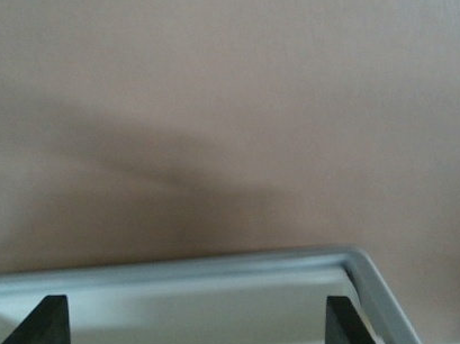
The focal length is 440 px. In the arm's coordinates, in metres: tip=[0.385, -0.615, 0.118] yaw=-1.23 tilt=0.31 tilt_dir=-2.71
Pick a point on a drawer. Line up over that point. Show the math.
Drawer: at (167, 314)
Going straight down, the gripper lands at: (202, 178)
Gap right in the picture: about -0.027 m
Gap up in the picture: about -0.091 m
Picture right, in the arm's axes = (cos(yaw), sin(yaw)) = (cos(-1.23), sin(-1.23)) = (0.334, -0.942)
Picture up, in the arm's axes = (-sin(yaw), cos(yaw)) = (0.942, 0.334)
Move = gap right * picture right + gap up * picture up = -0.027 * (0.334, -0.942) + (-0.091) * (0.942, 0.334) = (-0.095, -0.005) m
Goal = tip + move = (0.385, -0.615) + (-0.095, -0.005) = (0.290, -0.620) m
Length of the move = sqrt((-0.095)^2 + (-0.005)^2) = 0.095 m
Lined up before the move (within 0.02 m)? 0.095 >= 0.02, so no
